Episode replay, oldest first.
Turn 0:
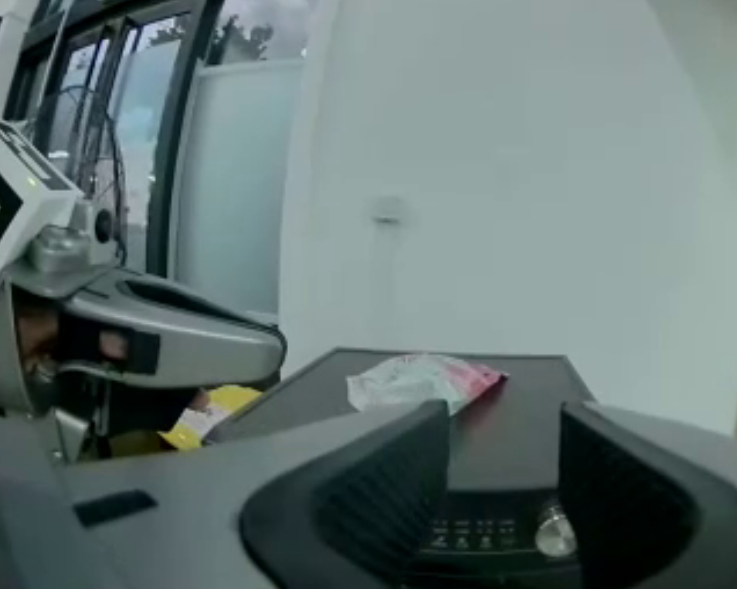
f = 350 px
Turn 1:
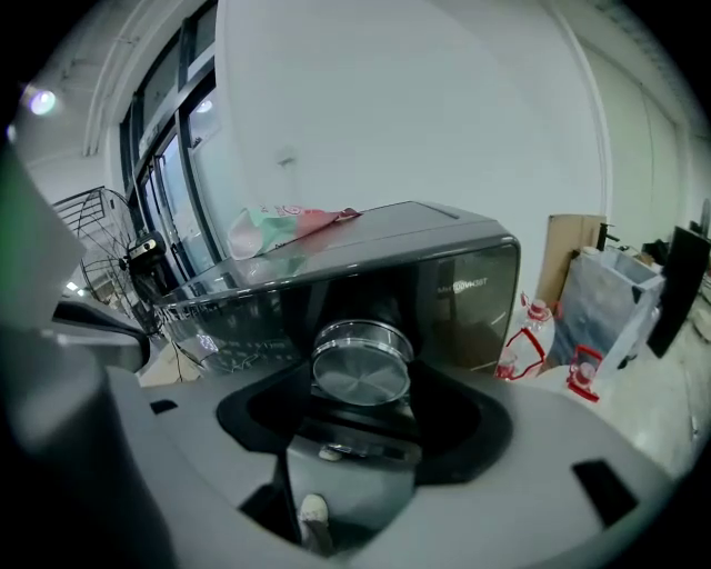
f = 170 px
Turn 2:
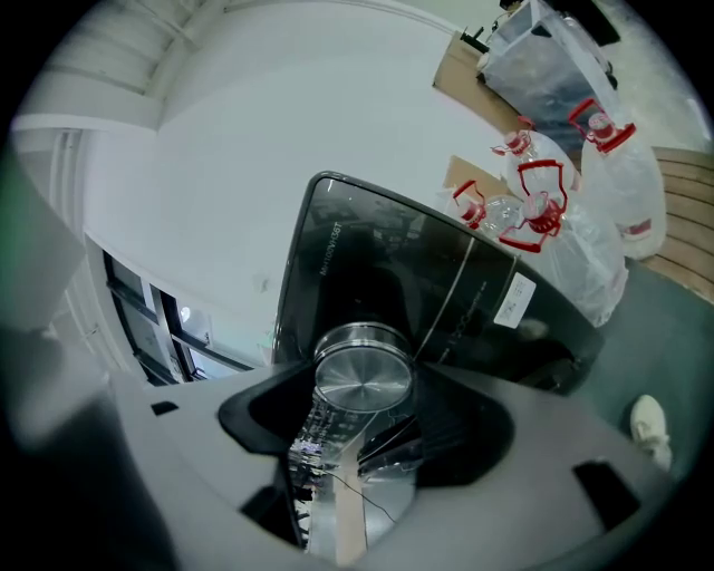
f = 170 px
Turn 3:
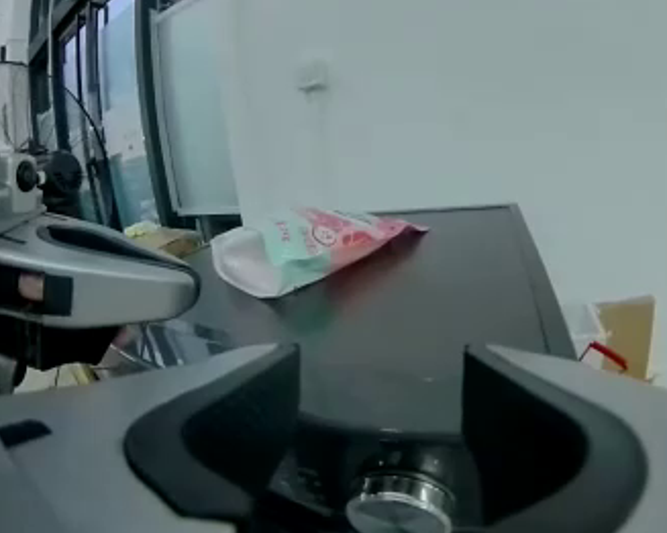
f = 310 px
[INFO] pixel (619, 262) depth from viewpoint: 660 millimeters.
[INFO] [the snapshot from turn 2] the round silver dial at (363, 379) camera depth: 89 millimeters.
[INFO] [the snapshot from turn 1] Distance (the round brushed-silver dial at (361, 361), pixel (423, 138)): 875 millimeters.
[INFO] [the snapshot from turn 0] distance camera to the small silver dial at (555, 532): 335 millimeters.
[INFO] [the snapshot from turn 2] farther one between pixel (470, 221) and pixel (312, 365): Pixel (470, 221).
